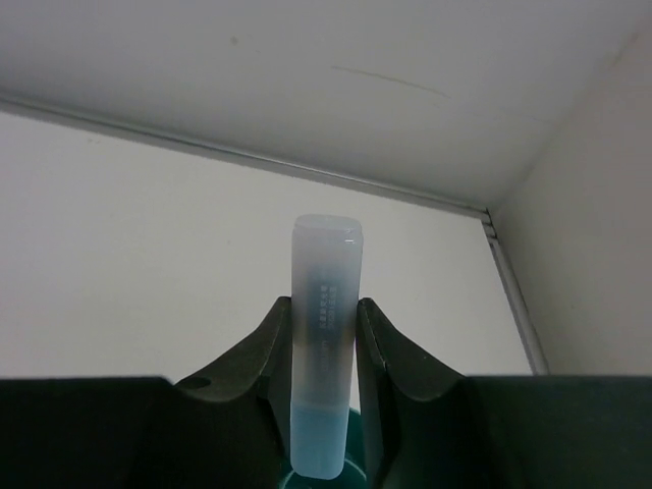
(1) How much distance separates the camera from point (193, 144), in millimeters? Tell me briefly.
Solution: 592 millimeters.
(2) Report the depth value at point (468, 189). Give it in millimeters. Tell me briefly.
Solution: Looks like 707 millimeters.
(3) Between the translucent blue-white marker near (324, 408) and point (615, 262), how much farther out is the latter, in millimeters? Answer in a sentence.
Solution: I'd say 340 millimeters.
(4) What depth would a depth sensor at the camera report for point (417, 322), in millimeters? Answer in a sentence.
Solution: I'd say 488 millimeters.
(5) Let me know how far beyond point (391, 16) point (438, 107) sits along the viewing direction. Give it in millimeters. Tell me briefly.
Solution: About 92 millimeters further away.
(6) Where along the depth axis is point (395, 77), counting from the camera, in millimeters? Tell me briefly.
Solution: About 559 millimeters.
